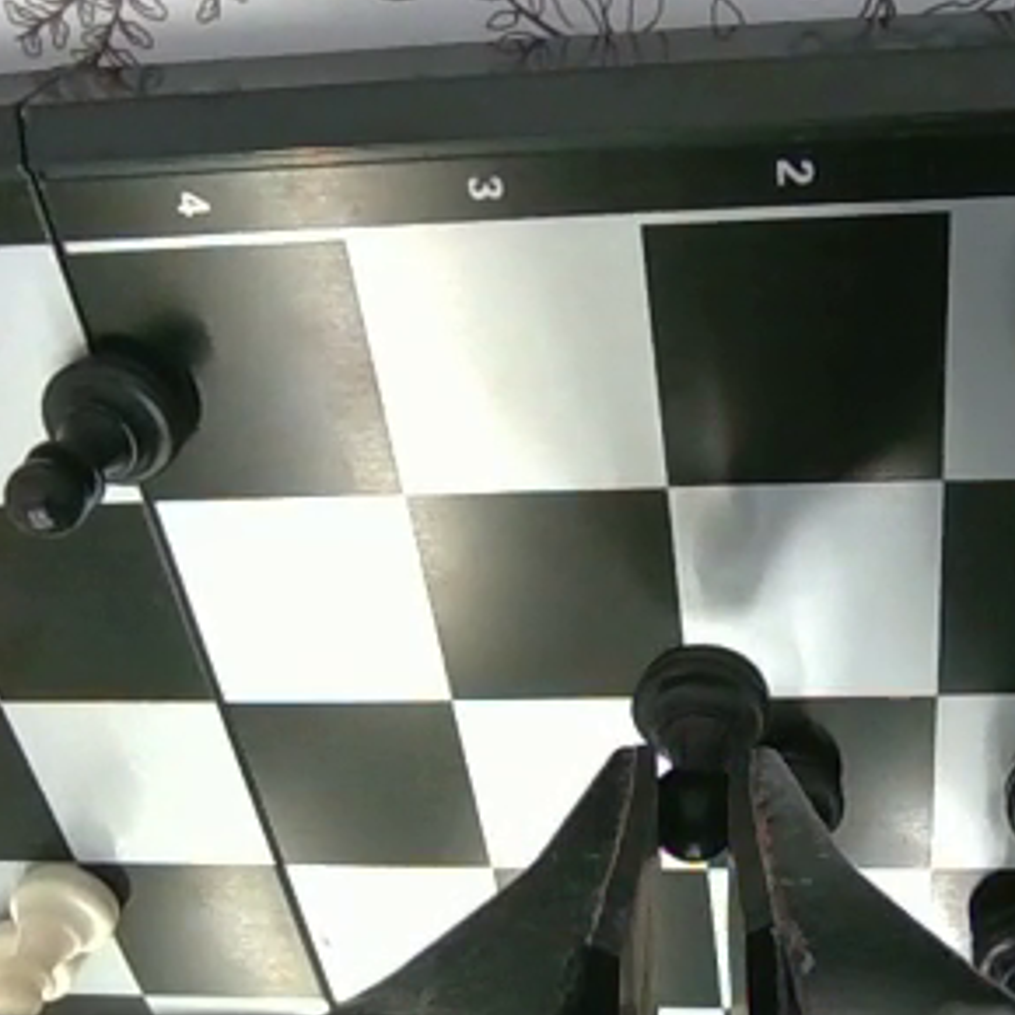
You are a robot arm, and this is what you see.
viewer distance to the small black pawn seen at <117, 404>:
0.151 metres
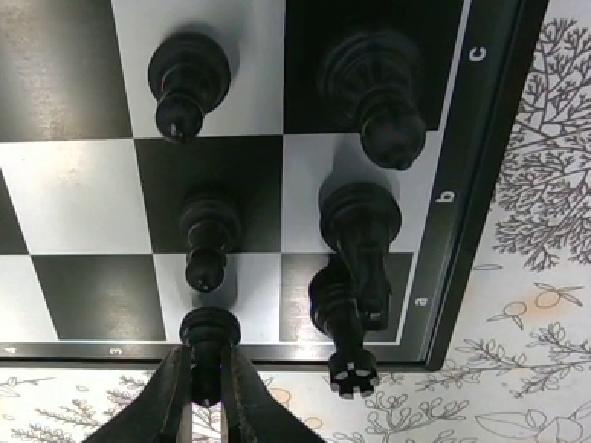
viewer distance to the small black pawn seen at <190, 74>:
0.109 metres
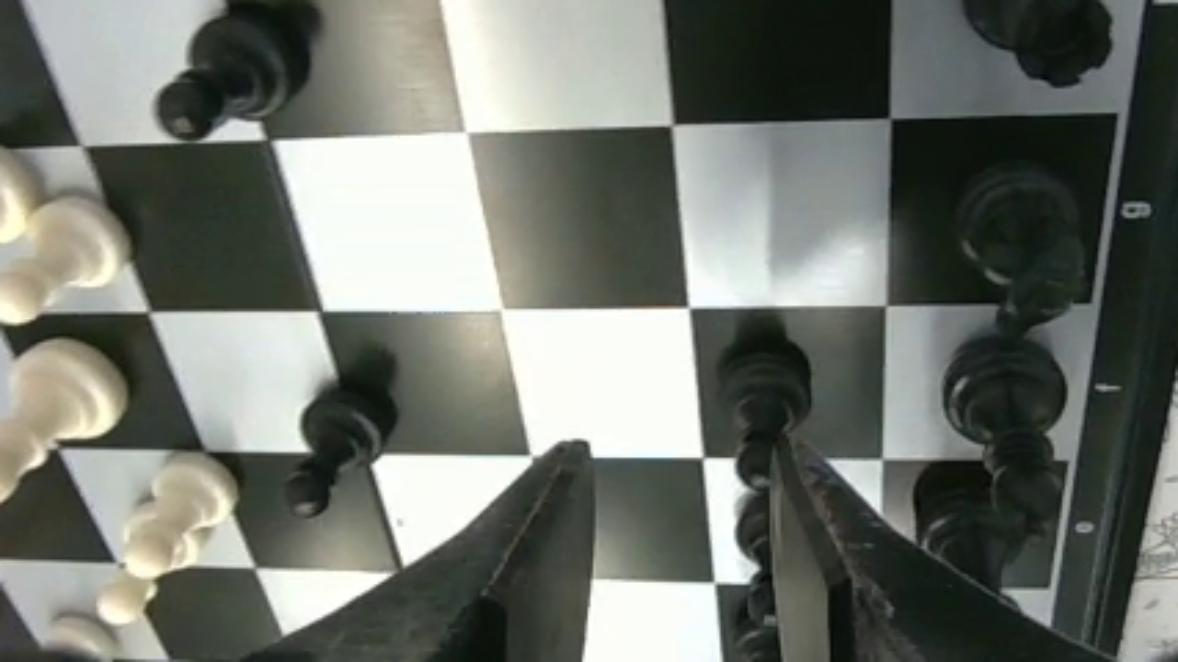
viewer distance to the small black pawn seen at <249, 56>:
0.153 metres
